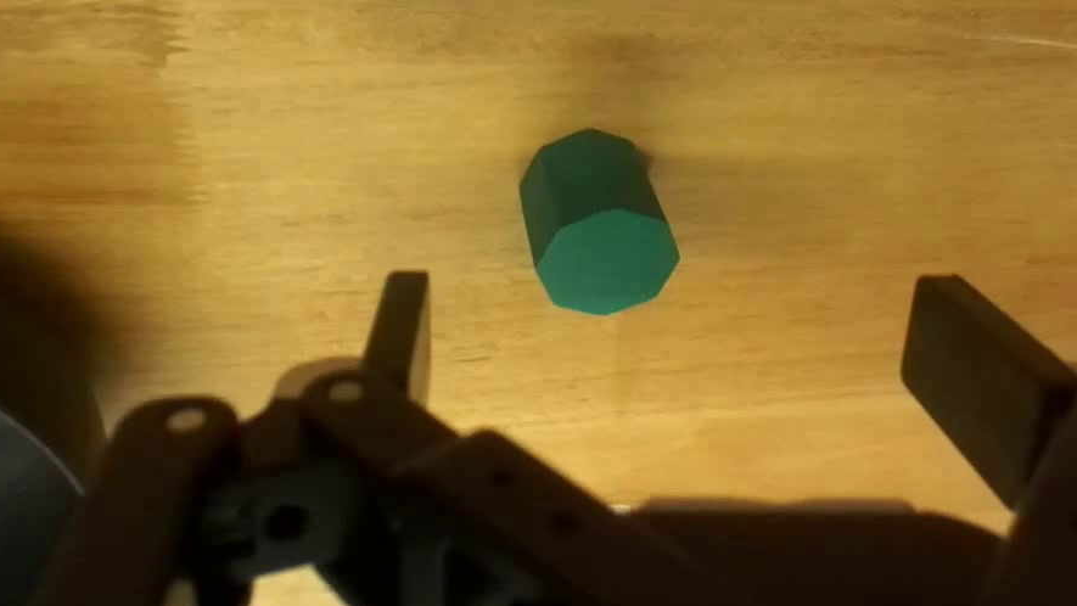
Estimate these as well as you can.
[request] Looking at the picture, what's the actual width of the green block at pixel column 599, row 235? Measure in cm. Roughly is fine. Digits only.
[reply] 4
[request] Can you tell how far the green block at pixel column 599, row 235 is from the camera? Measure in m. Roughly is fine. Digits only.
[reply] 0.23
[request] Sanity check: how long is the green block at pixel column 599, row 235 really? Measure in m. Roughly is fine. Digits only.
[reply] 0.05
